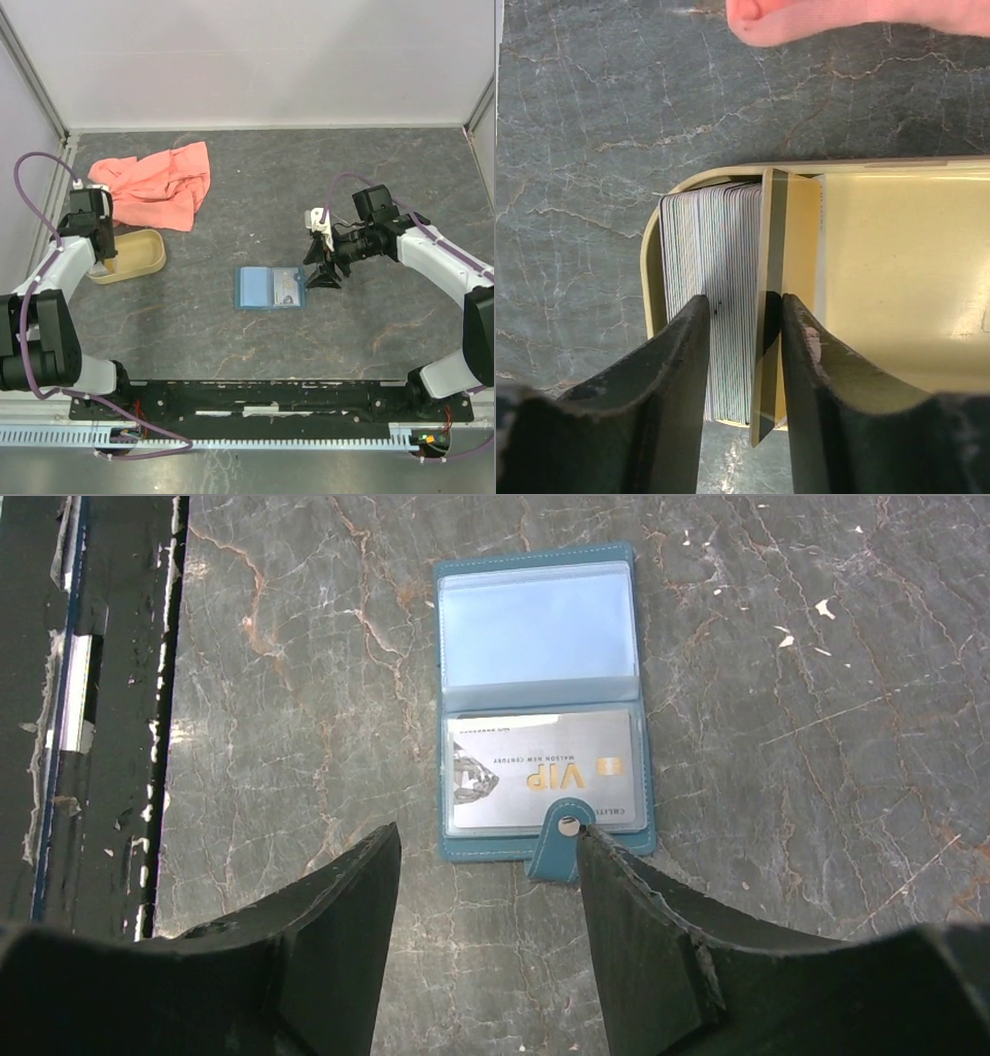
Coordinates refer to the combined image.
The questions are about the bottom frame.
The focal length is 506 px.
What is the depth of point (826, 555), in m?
0.25
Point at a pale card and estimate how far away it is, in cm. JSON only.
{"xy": [542, 772], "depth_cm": 24.1}
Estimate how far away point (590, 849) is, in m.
0.13
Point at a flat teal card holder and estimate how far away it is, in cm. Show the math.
Position in the image: (537, 619)
Edge pixels: (524, 554), (551, 880)
Span in the image = √((551 - 524)² + (880 - 554)²) = 327 px
Physical span ≈ 16.7 cm
Depth = focal length · physical span / span in the image = 506 · 16.7 / 327 = 25.8 cm
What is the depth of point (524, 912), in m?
0.24
